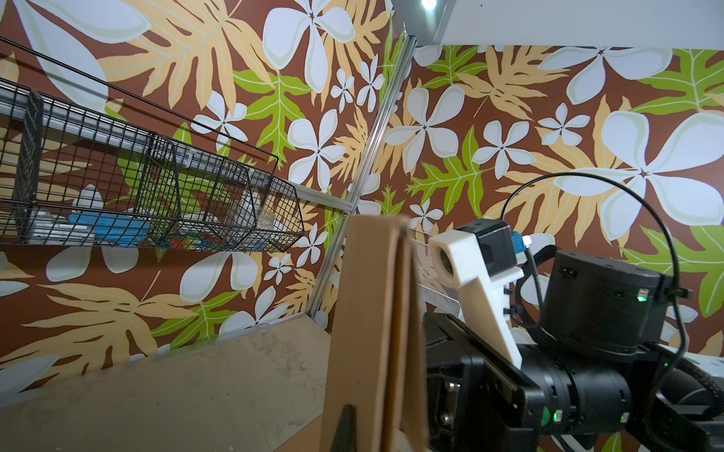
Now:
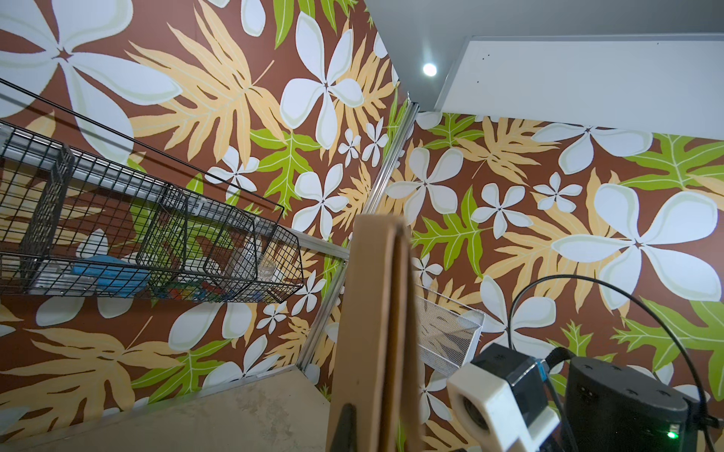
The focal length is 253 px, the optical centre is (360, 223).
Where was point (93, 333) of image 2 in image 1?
[105, 287]
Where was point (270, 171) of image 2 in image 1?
[259, 118]
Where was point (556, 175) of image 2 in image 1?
[562, 106]
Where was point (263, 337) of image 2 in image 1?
[271, 288]
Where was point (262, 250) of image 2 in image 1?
[260, 203]
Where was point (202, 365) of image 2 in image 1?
[216, 315]
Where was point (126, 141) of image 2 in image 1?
[99, 85]
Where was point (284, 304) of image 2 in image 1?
[288, 256]
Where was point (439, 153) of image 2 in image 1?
[439, 92]
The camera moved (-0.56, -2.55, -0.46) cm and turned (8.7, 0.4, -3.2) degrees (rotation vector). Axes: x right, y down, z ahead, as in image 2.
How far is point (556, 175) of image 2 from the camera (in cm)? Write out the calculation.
Same point in image 1: (562, 106)
Lens distortion: small, but non-square pixels can throw off triangulation
Estimated depth ≈ 62.5 cm
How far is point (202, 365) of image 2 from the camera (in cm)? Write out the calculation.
Same point in image 1: (216, 315)
Lens distortion: small, but non-square pixels can throw off triangulation
Estimated depth ≈ 56.3 cm
